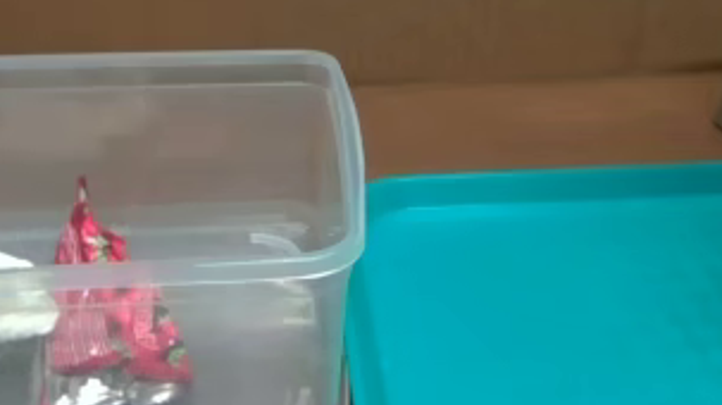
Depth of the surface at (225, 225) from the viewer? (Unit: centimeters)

42.4 cm or so.

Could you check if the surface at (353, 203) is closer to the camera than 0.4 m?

Yes

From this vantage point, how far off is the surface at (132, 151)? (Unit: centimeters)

Roughly 40.0 cm.

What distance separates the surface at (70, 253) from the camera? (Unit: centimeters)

35.2 cm.

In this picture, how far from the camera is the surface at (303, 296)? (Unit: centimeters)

Depth: 24.2 cm.

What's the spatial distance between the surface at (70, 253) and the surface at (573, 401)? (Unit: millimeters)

roughly 231 mm

